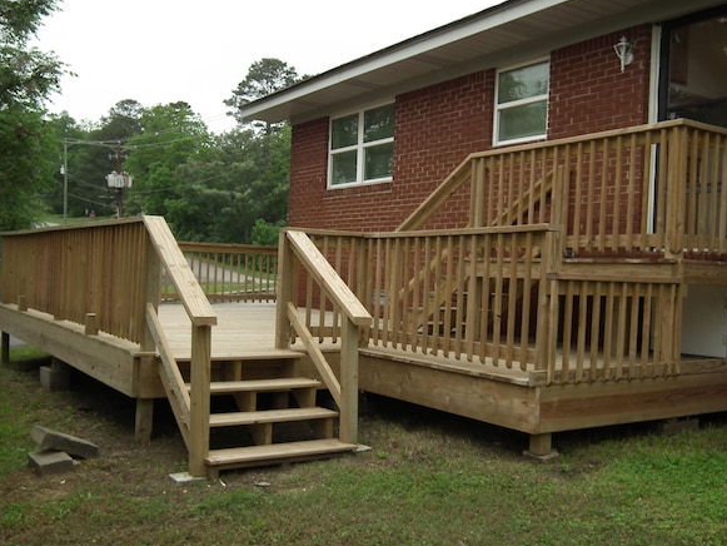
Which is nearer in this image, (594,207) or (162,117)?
(594,207)

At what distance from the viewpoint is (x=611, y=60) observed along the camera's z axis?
7.62 m

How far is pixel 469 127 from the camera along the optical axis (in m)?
9.37

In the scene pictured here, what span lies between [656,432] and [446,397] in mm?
1646

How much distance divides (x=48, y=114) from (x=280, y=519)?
17.0 meters

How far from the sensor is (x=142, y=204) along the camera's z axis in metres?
55.1

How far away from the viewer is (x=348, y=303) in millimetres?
5138

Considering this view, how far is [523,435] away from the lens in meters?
5.54

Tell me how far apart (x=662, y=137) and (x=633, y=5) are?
2.33 meters

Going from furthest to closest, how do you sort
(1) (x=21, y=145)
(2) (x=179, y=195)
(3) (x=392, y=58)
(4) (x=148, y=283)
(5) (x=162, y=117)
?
(5) (x=162, y=117) > (2) (x=179, y=195) > (1) (x=21, y=145) > (3) (x=392, y=58) > (4) (x=148, y=283)

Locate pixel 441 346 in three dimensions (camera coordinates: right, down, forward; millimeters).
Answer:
(635, 599, 6065)

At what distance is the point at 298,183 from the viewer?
12988mm

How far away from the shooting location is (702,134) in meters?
5.65

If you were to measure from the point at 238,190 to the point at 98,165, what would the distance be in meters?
40.5

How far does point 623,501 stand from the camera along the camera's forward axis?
13.3 feet

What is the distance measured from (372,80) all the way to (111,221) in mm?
5636

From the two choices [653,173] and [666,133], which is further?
[653,173]

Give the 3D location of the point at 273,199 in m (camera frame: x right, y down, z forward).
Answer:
(-4.86, -3.95, 40.02)

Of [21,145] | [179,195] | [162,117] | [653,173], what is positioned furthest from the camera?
[162,117]

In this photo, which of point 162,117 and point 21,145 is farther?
point 162,117

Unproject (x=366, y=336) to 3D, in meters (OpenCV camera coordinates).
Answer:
(0.02, 0.55, 6.48)

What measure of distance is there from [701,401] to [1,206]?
16.0m

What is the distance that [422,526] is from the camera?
367cm
